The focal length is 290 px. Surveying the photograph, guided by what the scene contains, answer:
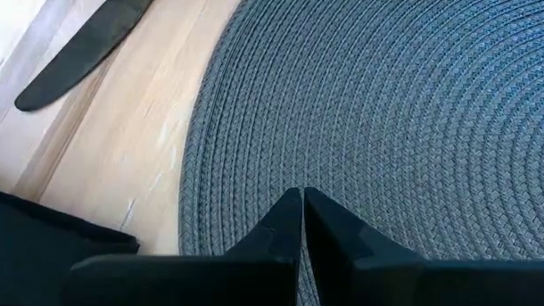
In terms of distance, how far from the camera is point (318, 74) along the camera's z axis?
137 mm

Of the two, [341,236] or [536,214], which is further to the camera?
[536,214]

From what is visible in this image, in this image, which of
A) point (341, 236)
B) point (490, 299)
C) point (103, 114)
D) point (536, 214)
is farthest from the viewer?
point (103, 114)

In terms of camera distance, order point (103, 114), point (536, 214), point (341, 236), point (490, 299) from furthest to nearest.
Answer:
point (103, 114) → point (536, 214) → point (341, 236) → point (490, 299)

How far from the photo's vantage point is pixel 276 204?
0.089m

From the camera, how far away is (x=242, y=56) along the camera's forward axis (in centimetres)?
14.3

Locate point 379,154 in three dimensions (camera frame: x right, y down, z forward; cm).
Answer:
(4.7, 0.1, 12.7)

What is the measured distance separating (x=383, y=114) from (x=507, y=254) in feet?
0.245

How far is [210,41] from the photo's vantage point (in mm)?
146

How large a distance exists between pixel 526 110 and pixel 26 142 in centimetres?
23.4

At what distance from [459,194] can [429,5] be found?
0.304 ft

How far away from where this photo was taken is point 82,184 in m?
0.135

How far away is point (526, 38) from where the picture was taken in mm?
134

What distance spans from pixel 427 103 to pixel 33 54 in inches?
7.87

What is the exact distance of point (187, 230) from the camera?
125 millimetres

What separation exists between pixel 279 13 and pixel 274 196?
0.092 metres

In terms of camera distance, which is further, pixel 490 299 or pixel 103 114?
pixel 103 114

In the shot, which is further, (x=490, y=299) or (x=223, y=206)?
(x=223, y=206)

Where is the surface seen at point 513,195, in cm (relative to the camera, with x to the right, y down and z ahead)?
(10.0, 1.8, 11.8)

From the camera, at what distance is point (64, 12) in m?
0.157

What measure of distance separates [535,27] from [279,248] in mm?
163

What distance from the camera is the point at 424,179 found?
123 mm

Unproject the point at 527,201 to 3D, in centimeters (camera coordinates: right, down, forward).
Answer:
(10.5, 2.0, 11.7)
